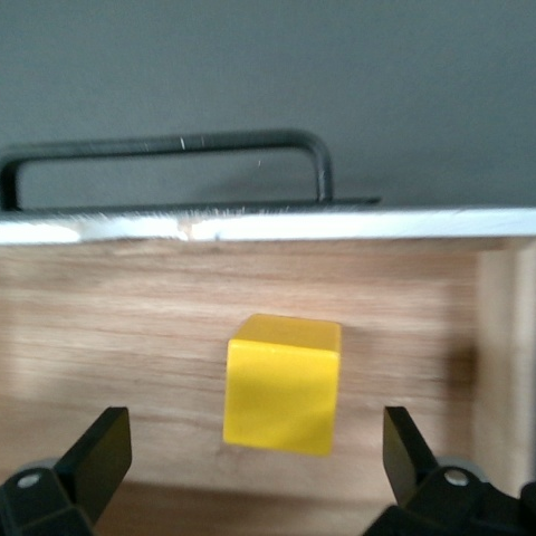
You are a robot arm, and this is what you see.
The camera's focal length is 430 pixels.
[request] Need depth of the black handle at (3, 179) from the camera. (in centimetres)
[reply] 20.2
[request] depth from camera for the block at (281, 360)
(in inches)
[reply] 6.7
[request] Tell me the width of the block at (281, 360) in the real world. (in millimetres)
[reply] 44
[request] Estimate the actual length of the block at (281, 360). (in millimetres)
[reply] 62
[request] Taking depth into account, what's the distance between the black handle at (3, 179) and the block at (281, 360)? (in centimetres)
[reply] 15.5
